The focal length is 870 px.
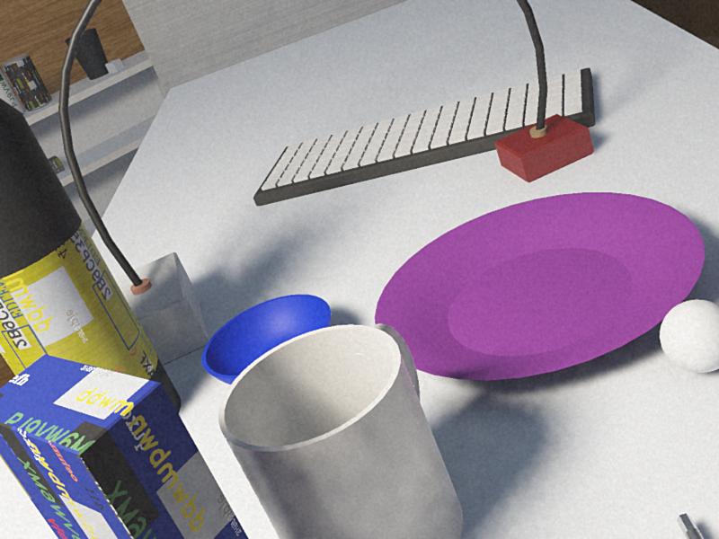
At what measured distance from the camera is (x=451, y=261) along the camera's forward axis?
655 millimetres

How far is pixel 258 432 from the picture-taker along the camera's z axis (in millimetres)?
445

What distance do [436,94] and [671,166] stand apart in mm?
410

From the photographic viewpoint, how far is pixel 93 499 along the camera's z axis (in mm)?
303

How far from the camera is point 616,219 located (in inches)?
24.45

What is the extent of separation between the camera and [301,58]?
1.455 m

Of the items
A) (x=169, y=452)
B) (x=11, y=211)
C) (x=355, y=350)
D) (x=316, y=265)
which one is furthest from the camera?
(x=316, y=265)

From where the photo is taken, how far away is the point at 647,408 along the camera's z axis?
469 millimetres

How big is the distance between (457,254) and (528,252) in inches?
2.09

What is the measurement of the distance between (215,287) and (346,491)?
1.433 feet

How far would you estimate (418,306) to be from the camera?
618 mm

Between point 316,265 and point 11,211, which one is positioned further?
point 316,265

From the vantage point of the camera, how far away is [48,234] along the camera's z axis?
0.538 metres

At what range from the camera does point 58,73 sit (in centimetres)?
265.5

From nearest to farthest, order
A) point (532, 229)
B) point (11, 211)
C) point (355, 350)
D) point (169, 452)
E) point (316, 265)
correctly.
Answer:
point (169, 452), point (355, 350), point (11, 211), point (532, 229), point (316, 265)

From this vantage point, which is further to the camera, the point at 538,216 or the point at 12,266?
the point at 538,216

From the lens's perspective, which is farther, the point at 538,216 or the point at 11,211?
the point at 538,216

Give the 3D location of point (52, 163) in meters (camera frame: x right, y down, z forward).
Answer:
(-0.756, -0.262, 2.139)

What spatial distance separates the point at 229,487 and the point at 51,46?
2398mm

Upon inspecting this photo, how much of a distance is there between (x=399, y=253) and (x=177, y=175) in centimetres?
49.8

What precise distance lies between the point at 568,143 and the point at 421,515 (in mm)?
435

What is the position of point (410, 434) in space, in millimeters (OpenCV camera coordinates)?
(23, 76, 398)

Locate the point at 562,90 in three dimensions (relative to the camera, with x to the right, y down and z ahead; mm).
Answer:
(205, -181, 876)
